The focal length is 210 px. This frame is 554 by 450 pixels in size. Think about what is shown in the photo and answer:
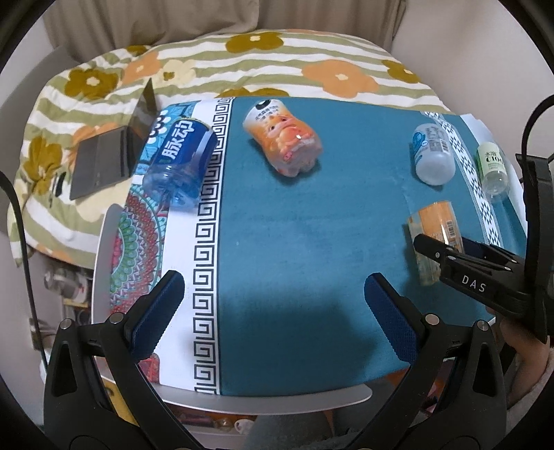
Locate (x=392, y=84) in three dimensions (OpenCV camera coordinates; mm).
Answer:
(470, -510, 650)

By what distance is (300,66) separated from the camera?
26.10 inches

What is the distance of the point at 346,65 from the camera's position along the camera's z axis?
0.688 meters

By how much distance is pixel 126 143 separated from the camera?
0.535m

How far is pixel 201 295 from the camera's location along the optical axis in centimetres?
18.9

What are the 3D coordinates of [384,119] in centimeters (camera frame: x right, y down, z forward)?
(18.2, -15.4, 30.1)

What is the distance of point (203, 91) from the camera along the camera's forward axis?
0.613 m

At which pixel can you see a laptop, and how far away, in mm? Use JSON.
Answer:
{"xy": [111, 156], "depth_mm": 496}

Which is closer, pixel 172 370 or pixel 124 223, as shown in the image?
pixel 172 370

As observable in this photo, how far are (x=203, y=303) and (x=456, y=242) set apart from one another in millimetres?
257

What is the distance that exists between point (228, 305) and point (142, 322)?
0.429 feet

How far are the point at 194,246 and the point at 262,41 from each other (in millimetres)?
955

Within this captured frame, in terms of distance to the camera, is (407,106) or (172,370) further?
(407,106)

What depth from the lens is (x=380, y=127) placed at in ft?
0.956

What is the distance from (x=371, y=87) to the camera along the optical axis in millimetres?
632

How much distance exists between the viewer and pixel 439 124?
0.311 m

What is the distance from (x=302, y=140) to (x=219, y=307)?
180 millimetres

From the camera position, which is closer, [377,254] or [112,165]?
[377,254]

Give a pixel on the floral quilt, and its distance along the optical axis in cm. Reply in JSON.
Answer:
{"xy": [242, 59], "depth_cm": 68.5}
